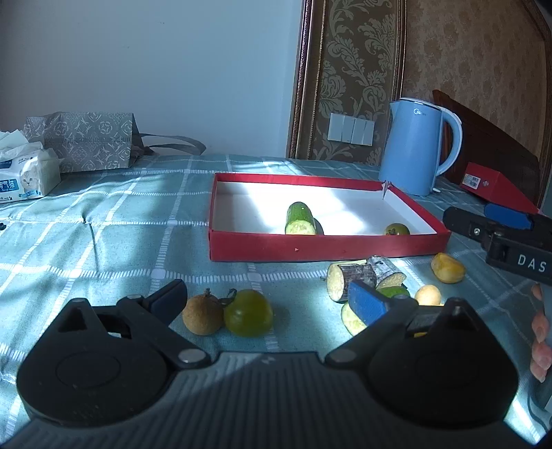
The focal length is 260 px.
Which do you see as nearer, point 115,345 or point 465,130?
point 115,345

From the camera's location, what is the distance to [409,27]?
691mm

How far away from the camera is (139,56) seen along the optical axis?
597mm

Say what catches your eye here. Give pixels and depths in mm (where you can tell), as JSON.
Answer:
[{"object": "tissue pack", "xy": [28, 176]}, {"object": "blue kettle", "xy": [412, 149], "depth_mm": 529}, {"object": "red tray", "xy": [324, 247], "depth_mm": 254}, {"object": "teal checked tablecloth", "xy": [121, 221], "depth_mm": 292}, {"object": "brown round fruit", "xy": [203, 315], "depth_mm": 160}, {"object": "green tomato", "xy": [248, 313], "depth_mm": 162}]

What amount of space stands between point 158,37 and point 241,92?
330mm

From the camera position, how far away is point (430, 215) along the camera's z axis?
1.099 feet

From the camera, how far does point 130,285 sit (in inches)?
7.64

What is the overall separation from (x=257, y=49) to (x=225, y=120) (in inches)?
9.69

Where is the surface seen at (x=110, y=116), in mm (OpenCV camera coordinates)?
(-319, -207, 421)

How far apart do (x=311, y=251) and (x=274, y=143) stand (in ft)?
1.941

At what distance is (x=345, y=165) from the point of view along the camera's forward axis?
2.288ft

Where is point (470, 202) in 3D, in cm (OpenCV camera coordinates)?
(59.5, -4.8, 58.1)

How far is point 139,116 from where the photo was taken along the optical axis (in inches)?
26.60

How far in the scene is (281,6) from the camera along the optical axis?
59.4 cm

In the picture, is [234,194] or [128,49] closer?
[234,194]

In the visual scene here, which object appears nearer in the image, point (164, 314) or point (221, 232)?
point (164, 314)

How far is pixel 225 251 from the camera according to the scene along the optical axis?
242 millimetres
